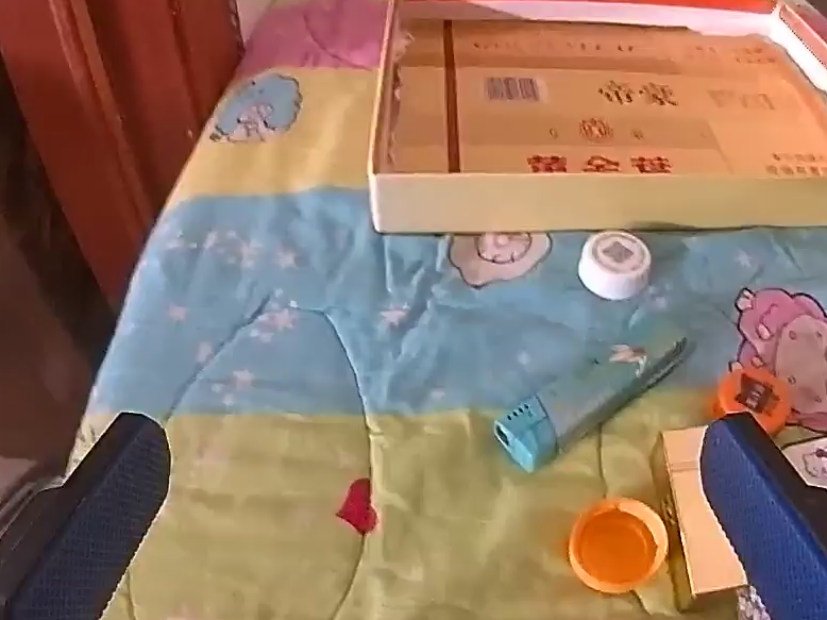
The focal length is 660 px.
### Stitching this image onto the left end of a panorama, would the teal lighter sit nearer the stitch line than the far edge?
yes

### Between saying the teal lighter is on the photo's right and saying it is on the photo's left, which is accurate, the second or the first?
the first

